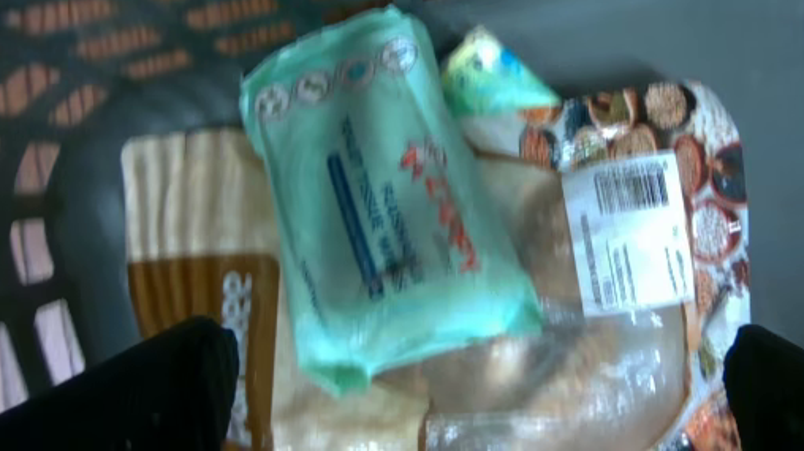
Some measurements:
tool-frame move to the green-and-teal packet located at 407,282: left: 1.9 cm, down: 2.3 cm and forward: 4.8 cm
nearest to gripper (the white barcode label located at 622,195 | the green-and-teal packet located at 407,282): green-and-teal packet
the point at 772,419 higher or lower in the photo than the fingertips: lower
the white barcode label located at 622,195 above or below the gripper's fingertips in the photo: above
